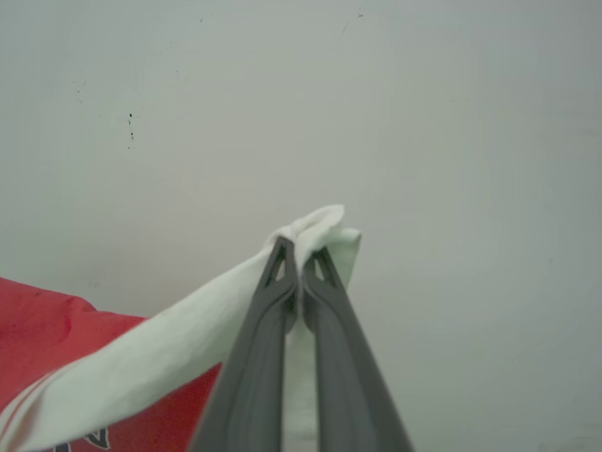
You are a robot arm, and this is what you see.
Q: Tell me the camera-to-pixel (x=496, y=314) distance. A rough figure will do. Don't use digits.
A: forty centimetres
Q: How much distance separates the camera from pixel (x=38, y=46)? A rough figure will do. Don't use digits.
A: forty-three centimetres
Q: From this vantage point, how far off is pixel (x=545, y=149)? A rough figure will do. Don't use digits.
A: thirty-five centimetres
